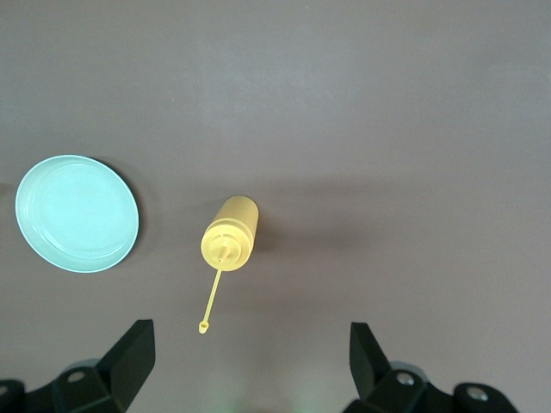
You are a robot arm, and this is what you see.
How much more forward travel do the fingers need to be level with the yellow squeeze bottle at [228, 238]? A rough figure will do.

About 9 inches along the axis.

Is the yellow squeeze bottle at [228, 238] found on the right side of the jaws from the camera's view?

no

